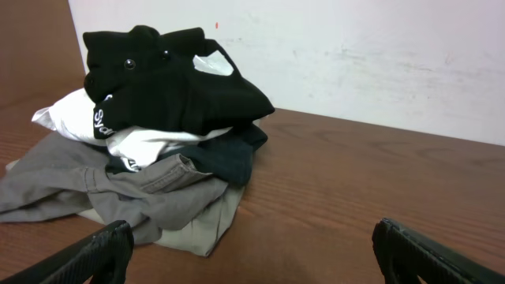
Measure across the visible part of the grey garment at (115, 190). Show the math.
Real size ~ 21.8 cm
Opposite edges: (7, 173), (205, 205)
Apparent size = sqrt((205 - 7)**2 + (205 - 173)**2) = 201 px
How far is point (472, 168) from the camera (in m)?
0.481
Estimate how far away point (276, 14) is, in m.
0.529
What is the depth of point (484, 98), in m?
0.536
